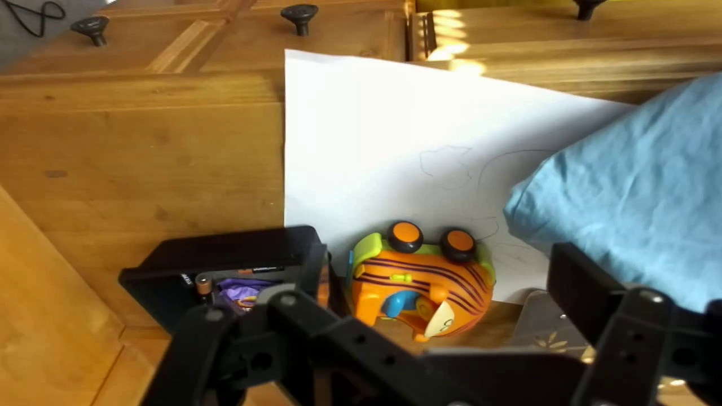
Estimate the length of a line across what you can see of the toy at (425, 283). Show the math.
Real span ~ 11.2 cm
Endpoints: (350, 272), (491, 293)
Span in pixels = sqrt((491 - 350)**2 + (293 - 272)**2) = 143 px
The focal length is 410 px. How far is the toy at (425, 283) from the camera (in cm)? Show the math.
Depth = focal length * real span / span in pixels = 410 * 11.2 / 143 = 32.1 cm
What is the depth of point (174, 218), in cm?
35.3
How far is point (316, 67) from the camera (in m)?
0.252
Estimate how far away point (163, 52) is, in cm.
34.2
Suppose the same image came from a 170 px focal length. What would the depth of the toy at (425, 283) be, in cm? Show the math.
Depth = focal length * real span / span in pixels = 170 * 11.2 / 143 = 13.3 cm
